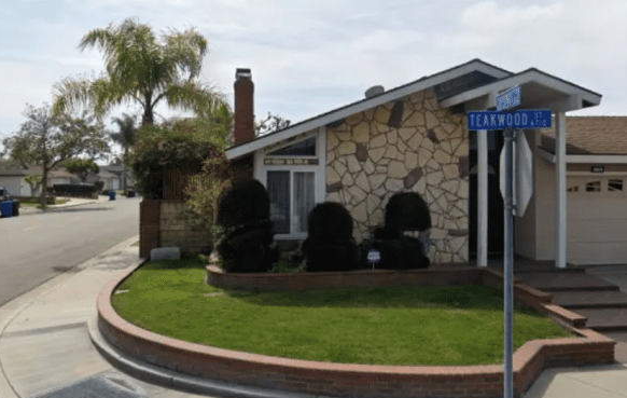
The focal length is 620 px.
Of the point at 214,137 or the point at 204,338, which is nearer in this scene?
the point at 204,338

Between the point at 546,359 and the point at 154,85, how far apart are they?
54.8ft

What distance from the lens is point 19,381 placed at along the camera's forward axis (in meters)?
7.58

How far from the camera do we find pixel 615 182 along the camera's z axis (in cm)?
1335

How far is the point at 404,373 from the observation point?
6015 millimetres

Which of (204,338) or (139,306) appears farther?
(139,306)

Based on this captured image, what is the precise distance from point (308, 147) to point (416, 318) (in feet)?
16.6

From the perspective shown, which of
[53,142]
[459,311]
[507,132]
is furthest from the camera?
[53,142]

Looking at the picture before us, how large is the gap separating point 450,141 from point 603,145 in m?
3.79

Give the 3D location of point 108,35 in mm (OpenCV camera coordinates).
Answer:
(-6501, -5253, 20920)

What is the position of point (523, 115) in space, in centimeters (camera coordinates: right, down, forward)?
(164, -65, 471)

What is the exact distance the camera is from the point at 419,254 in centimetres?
1141

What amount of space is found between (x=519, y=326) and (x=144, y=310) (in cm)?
534

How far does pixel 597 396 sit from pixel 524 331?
69.4 inches

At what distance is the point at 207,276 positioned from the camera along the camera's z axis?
11670mm

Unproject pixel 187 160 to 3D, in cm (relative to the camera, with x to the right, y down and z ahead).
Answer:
(-313, -98, 1624)

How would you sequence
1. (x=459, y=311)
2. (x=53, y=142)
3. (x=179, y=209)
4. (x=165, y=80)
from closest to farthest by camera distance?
(x=459, y=311), (x=179, y=209), (x=165, y=80), (x=53, y=142)

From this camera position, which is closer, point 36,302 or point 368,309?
point 368,309

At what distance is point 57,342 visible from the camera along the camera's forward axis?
912cm

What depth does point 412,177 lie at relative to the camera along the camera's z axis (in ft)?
40.1

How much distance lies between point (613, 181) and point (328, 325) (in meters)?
8.64

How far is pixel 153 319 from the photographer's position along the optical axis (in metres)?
8.69

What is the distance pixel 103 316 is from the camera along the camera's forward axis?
8938 mm
